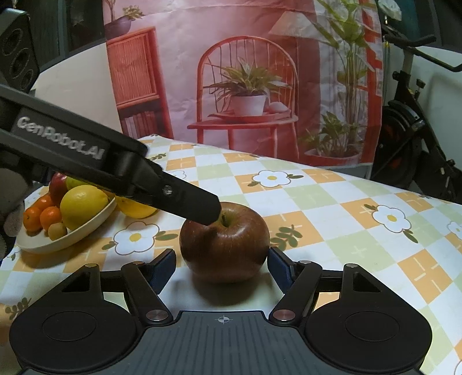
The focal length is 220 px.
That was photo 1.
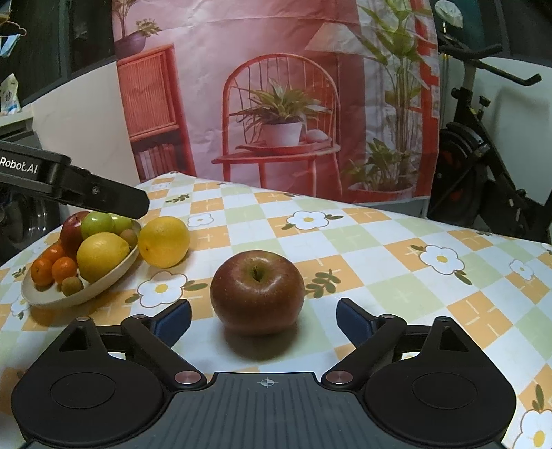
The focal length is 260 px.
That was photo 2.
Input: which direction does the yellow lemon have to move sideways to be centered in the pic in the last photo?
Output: Right
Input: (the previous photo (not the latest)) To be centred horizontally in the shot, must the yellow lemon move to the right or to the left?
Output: Right
